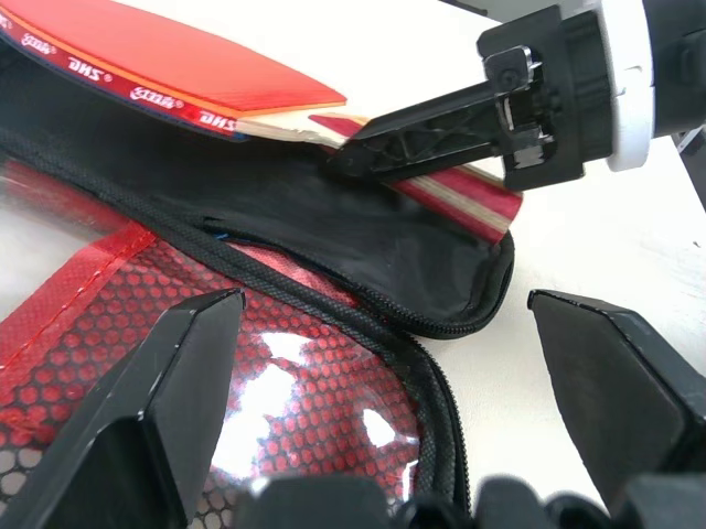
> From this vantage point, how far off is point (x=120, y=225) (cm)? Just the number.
15
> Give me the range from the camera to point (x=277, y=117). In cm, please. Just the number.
17
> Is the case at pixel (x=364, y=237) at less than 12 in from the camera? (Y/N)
Y.
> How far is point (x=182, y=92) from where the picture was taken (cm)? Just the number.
15
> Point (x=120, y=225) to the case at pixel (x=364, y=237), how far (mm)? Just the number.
94
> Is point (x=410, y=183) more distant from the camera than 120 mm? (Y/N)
Y.
